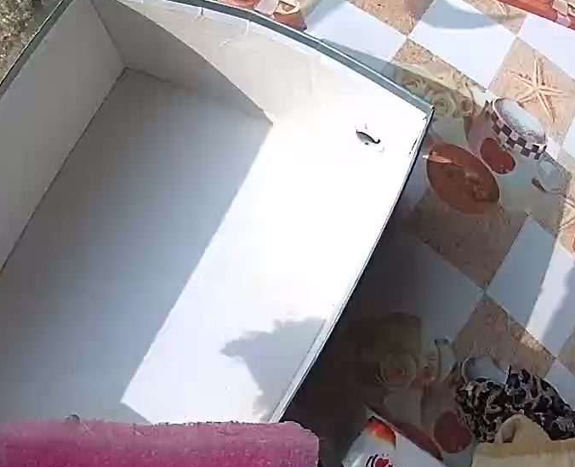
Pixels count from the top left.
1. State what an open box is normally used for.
It is normally used for holding or storing things.
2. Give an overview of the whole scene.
An open white box sits in bright sunlight on a patterned covering, with shadows falling across its inside. A pink, fuzzy-looking fabric item lies along the bottom edge, and some other items are partly visible in the lower right corner.
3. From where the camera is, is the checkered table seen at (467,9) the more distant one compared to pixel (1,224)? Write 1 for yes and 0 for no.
1
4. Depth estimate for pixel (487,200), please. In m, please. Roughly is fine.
0.33 m.
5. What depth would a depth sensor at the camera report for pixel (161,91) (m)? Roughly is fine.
About 0.34 m.
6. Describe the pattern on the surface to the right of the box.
It has white and tan checks decorated with printed pictures, including a starfish and roses.
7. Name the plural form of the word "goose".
Geese
